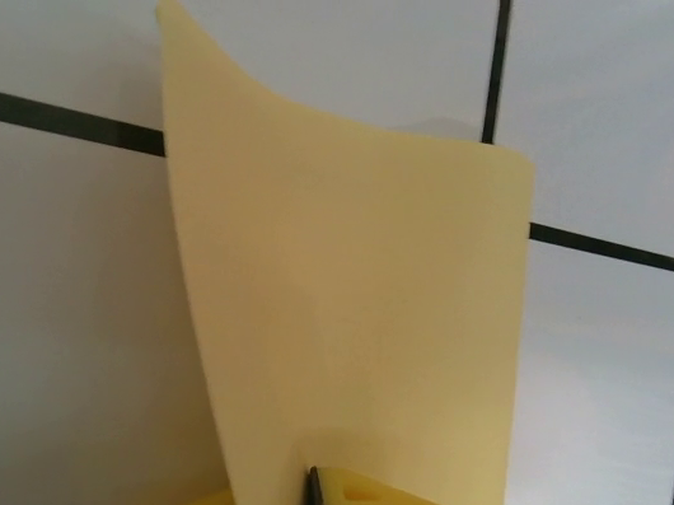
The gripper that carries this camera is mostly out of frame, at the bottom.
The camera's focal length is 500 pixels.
In image terms, is the paper plane seen at (368,307) left of the end effector? Write 1 for yes and 0 for no.
0
how far is the paper plane seen at (368,307) in front of gripper along the direction its pointing
(in centimeters)
2.2
